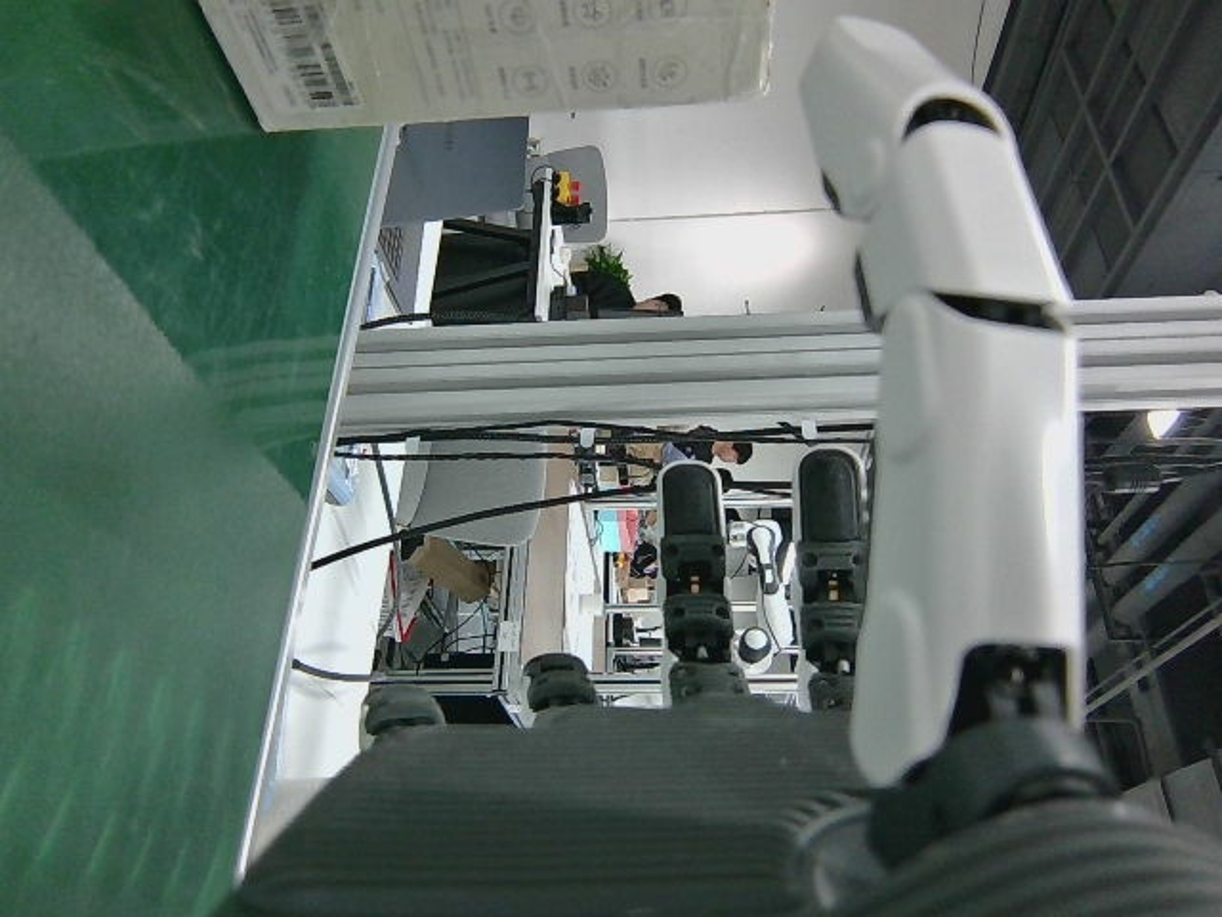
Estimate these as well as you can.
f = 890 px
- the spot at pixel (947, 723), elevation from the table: 14.4 cm
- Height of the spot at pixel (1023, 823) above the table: 14.7 cm
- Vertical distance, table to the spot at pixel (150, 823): 0.0 cm
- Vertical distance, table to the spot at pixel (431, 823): 9.8 cm
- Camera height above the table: 11.6 cm
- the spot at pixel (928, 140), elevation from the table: 14.8 cm
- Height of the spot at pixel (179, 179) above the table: 0.0 cm
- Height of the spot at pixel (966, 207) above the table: 15.1 cm
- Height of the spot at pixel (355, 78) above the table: 3.5 cm
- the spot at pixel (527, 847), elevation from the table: 10.7 cm
